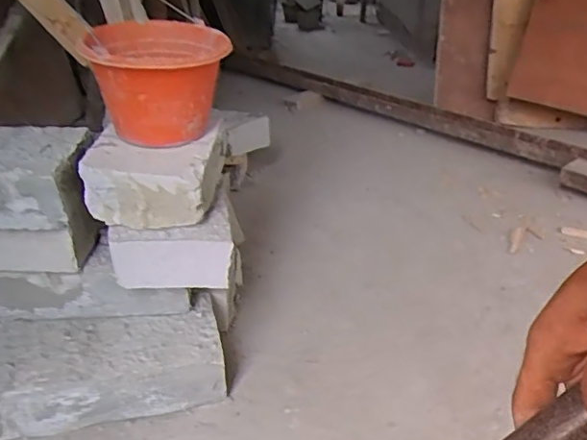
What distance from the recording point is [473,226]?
63.02 inches

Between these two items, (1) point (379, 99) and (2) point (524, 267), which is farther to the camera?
(1) point (379, 99)

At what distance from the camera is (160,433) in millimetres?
939

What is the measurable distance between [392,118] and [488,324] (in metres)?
1.349

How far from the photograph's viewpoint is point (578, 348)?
0.291 m

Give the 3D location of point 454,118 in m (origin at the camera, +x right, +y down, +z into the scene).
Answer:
(0.632, -0.397, 2.213)

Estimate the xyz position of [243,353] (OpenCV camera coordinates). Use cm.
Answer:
(-9.8, 26.1, 110.8)

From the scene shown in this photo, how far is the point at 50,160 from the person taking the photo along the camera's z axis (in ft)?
2.968

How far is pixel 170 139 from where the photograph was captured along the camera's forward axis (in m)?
0.927

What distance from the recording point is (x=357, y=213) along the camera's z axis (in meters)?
1.693

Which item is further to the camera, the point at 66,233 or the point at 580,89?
the point at 580,89

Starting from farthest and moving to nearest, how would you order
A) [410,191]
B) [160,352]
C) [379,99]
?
1. [379,99]
2. [410,191]
3. [160,352]

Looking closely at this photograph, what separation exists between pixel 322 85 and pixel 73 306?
1.990 metres

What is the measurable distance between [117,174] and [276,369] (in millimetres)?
477

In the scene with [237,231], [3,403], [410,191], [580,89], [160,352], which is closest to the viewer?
[3,403]

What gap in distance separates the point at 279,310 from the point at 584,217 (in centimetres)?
93.3

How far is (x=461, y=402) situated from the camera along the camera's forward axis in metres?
1.009

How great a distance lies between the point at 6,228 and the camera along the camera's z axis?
90.5 centimetres

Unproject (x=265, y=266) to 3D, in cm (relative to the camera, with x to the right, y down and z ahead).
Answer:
(-6.7, 11.3, 136.3)

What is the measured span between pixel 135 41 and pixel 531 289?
0.974 metres

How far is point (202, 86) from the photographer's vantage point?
87.7cm

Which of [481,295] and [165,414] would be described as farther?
[481,295]

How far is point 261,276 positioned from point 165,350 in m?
0.398
